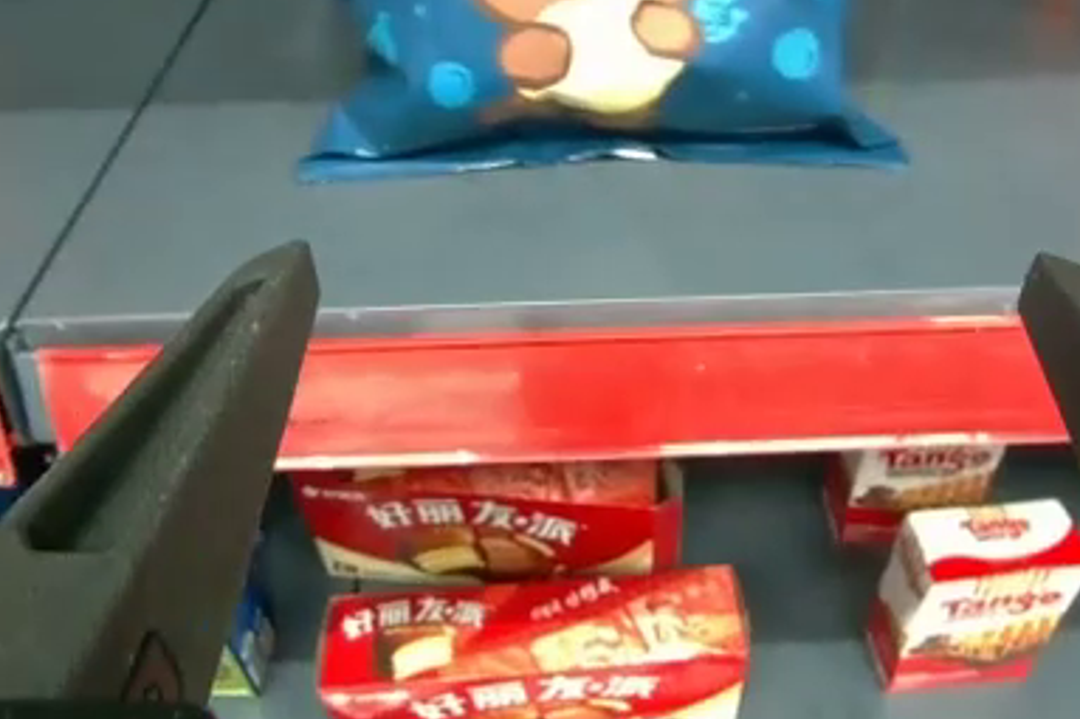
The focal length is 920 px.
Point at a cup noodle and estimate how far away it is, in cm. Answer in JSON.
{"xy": [523, 520], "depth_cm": 59.1}
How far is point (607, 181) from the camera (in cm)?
31.8
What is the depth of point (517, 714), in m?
0.53
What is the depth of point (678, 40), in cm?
30.1
